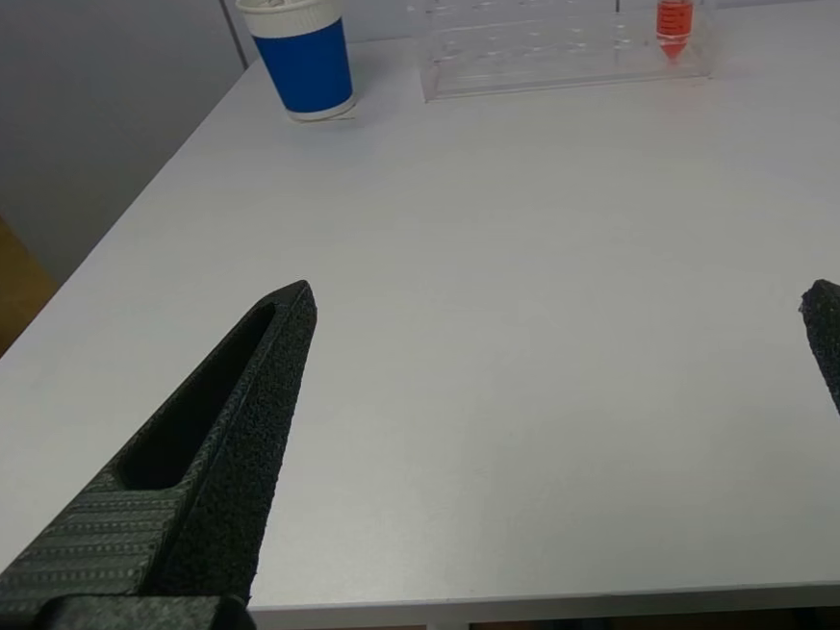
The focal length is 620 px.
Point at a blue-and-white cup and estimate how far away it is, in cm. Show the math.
Pixel: (293, 28)
Opposite edges: (263, 60), (344, 40)
Apparent span = √((344 - 263)² + (60 - 40)²) = 83 px
True span ≈ 6.5 cm
Distance = focal length · true span / apparent span = 620 · 6.5 / 83 = 48.6 cm
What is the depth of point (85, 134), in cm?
78.1
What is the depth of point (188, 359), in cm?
31.3
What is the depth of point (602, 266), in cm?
33.6
